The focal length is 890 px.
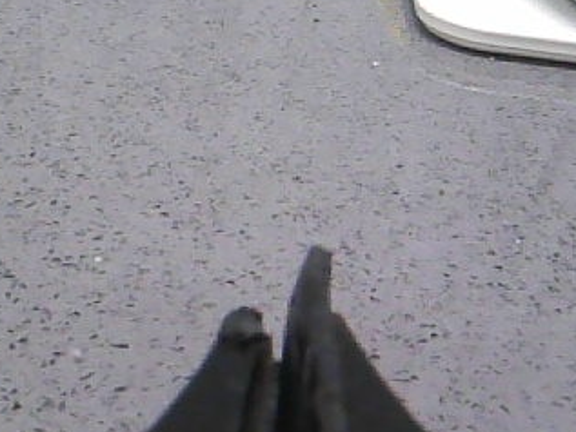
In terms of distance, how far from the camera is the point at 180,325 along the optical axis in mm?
226

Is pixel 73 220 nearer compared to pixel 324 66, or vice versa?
pixel 73 220

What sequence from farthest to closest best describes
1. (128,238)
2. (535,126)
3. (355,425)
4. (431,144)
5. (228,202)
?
1. (535,126)
2. (431,144)
3. (228,202)
4. (128,238)
5. (355,425)

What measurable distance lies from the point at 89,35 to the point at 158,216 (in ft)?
0.481

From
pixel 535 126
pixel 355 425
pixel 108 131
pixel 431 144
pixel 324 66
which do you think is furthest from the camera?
pixel 324 66

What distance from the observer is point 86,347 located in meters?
0.214

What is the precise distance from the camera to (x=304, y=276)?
13.3 cm

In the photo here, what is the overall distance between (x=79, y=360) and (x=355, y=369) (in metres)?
0.124

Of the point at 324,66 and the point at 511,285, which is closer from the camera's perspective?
the point at 511,285

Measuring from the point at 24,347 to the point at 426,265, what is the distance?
0.115 m

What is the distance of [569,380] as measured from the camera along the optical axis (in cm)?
22.7

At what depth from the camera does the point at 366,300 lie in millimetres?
244

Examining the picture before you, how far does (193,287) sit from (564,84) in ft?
0.779

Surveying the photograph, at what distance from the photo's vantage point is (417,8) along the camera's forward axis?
0.441 m

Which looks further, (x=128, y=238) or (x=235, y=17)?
(x=235, y=17)

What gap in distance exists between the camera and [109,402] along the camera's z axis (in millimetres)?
201

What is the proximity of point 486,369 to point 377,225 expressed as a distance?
66 millimetres

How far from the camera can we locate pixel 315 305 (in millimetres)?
118

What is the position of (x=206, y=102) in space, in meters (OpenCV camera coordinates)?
(-0.031, -0.043, 0.338)

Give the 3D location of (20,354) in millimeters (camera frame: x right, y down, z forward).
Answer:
(-62, 32, 210)

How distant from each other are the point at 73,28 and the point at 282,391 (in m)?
0.302

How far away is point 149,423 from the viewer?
19.7 cm

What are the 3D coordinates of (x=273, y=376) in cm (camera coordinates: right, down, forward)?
(-0.2, 2.1, 11.7)
